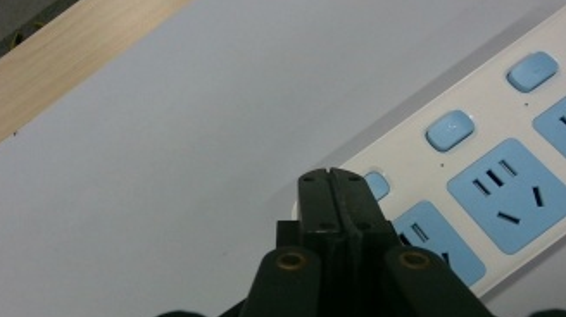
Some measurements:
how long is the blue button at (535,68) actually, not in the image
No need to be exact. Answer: Approximately 2 centimeters
